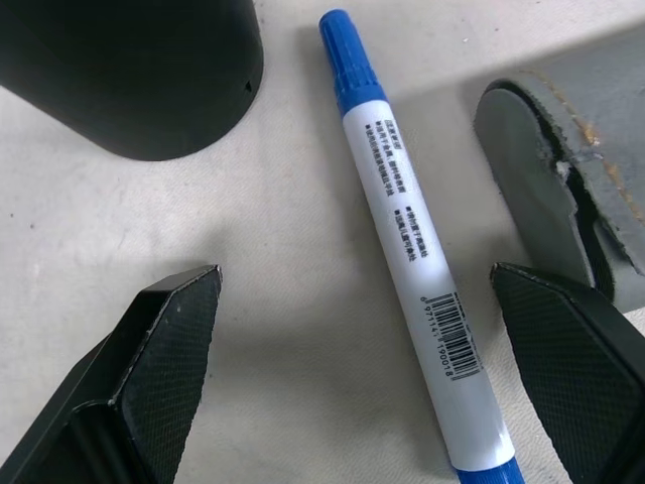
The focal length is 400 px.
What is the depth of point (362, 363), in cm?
9.9
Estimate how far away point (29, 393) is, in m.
0.104
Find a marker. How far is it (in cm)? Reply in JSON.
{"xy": [469, 415], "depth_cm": 8.4}
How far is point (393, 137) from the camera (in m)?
0.099
